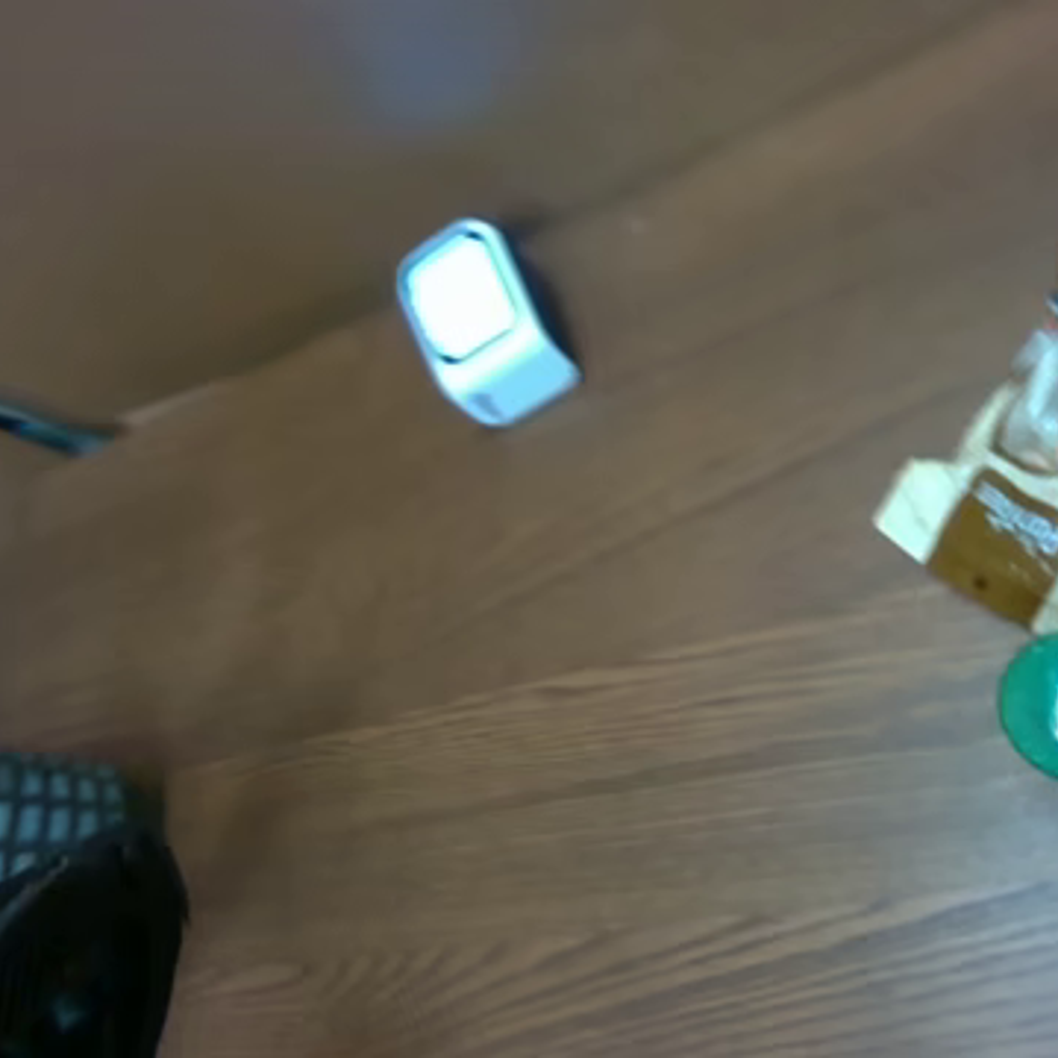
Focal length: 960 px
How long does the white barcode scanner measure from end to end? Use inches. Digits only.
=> 5.7
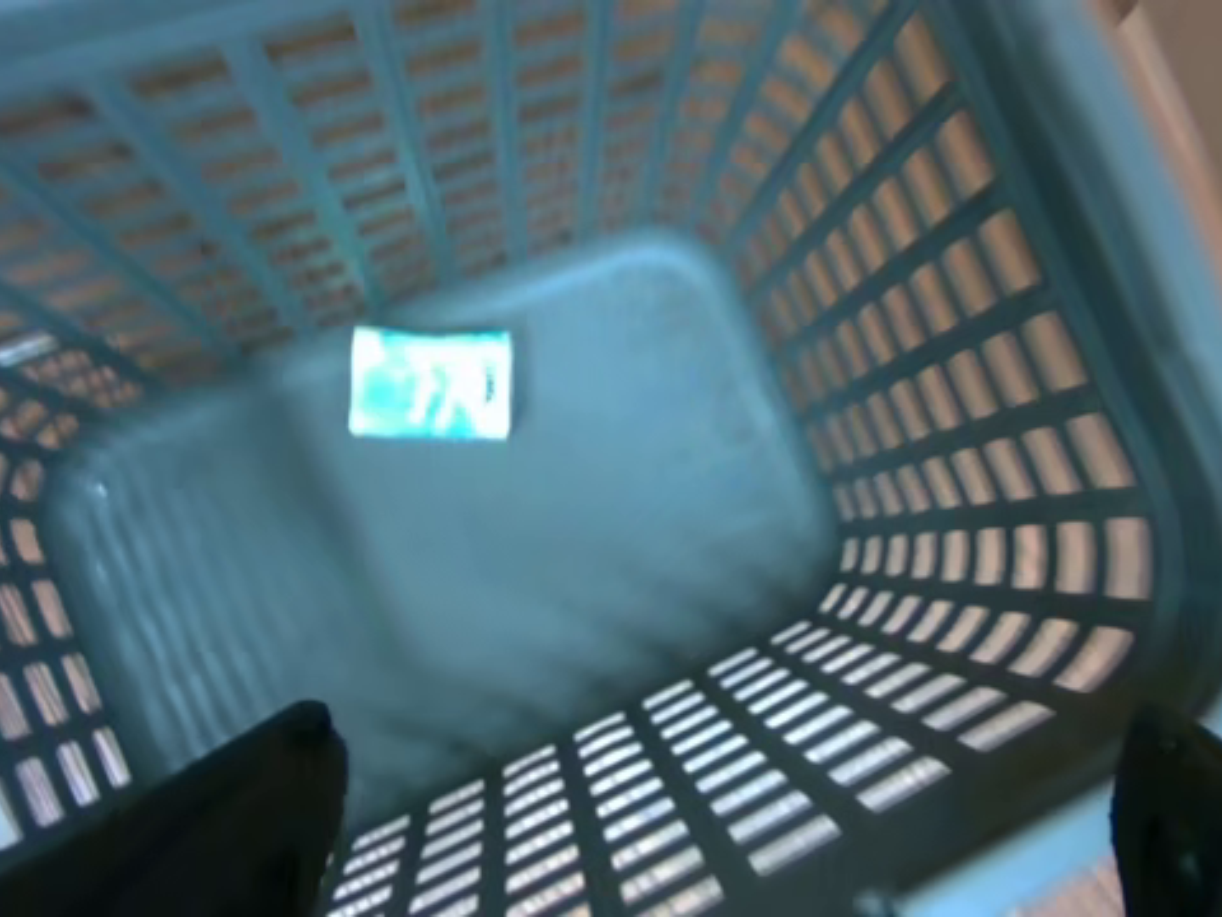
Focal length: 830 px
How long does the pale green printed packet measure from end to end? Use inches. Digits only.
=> 3.0
